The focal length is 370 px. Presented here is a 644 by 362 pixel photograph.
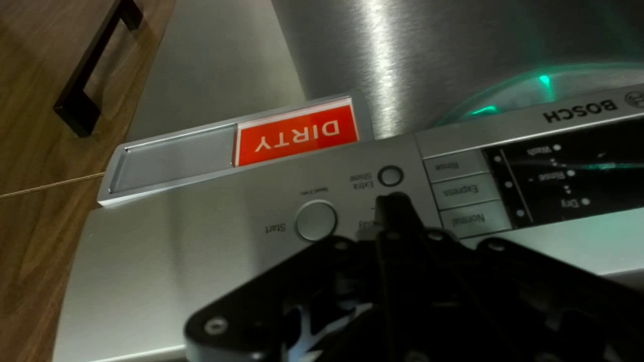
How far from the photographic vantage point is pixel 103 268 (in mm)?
203

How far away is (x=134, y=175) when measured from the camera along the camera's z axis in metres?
0.240

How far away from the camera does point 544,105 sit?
0.641 feet

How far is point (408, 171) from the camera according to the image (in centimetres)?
19.0

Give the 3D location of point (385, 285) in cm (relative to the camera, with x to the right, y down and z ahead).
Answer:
(1.6, 2.6, 9.3)

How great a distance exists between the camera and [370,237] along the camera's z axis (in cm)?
17.5

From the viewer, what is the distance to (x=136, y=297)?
18.8cm

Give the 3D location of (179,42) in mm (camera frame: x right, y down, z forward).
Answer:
(-140, -135, 358)

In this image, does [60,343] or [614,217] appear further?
[60,343]

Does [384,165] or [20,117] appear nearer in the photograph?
[384,165]

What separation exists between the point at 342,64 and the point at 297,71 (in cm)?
3.5

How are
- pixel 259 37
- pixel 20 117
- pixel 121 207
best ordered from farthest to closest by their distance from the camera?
pixel 20 117, pixel 259 37, pixel 121 207

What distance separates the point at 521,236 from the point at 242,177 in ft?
0.483

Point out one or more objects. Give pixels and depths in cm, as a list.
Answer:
- steel dishwasher panel (202, 271): 18.7 cm
- Normal button (470, 219): 17.1 cm
- red DIRTY sign (296, 134): 23.6 cm
- cabinet handle (79, 110): 32.2 cm
- big round silver Start button (316, 221): 18.6 cm
- small Extra Shine button (390, 176): 19.0 cm

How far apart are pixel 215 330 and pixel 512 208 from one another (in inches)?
5.61

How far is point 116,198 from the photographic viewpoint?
0.226m

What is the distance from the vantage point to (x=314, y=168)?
8.06 inches

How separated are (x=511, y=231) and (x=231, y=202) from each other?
142mm
